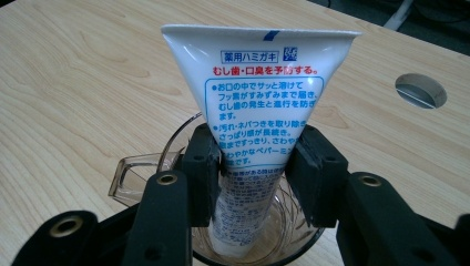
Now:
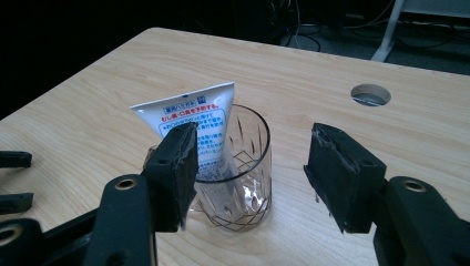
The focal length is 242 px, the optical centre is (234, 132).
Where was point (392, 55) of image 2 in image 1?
[405, 26]
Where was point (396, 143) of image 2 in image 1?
[450, 166]
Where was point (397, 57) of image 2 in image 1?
[409, 28]
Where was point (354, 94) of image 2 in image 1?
[396, 85]
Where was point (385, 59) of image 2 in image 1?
[396, 29]
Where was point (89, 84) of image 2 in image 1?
[43, 15]
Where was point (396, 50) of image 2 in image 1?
[410, 20]
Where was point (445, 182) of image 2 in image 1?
out of view
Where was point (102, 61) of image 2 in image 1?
out of view
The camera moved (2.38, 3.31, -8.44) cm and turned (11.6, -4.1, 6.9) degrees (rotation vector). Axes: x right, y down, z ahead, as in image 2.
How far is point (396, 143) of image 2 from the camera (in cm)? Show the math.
Same point in image 1: (450, 166)
Lens distortion: small
With the camera's turn undone = (450, 166) rotated by (-11.6, 4.1, -6.9) degrees = (499, 191)
Parallax in x = 499 - 396 = 103 px
Pixels from centre = 499 - 234 = 265 px
Depth = (focal length * move right - pixels from centre * move ahead) / parallax = (242 * 2.38 - 265 * (-8.44)) / 103 = (575.96 - (-2236.6)) / 103 = 2812.56 / 103 = 27.3 cm
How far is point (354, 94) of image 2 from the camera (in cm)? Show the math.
Same point in image 1: (396, 85)
Lens distortion: small
With the camera's turn undone = (396, 85) rotated by (-11.6, 4.1, -6.9) degrees = (413, 113)
Parallax in x = 413 - 354 = 59 px
Pixels from centre = 413 - 234 = 179 px
Depth = (focal length * move right - pixels from centre * move ahead) / parallax = (242 * 2.38 - 179 * (-8.44)) / 59 = (575.96 - (-1510.76)) / 59 = 2086.72 / 59 = 35.4 cm
